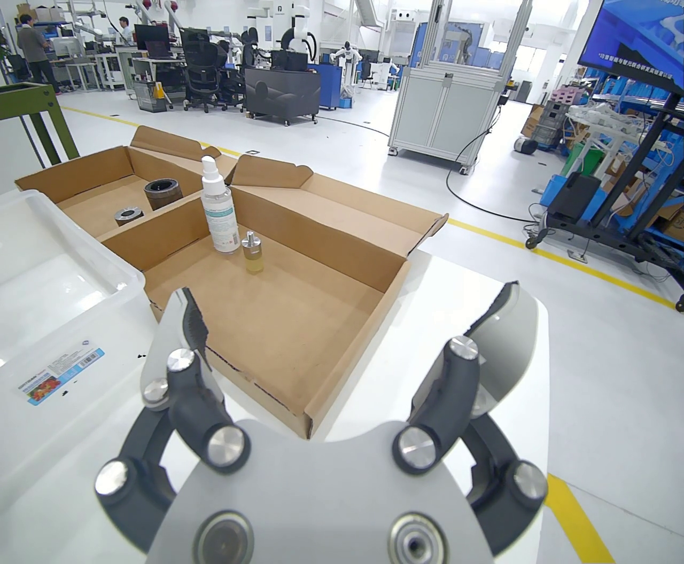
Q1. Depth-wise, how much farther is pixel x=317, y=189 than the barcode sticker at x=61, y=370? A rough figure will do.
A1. 41 cm

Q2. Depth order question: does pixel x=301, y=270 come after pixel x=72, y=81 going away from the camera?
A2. No

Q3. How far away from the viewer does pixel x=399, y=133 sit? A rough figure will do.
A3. 282 cm

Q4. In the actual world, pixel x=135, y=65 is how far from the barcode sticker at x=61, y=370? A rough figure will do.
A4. 560 cm

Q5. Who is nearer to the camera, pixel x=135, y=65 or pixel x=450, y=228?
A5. Pixel x=450, y=228

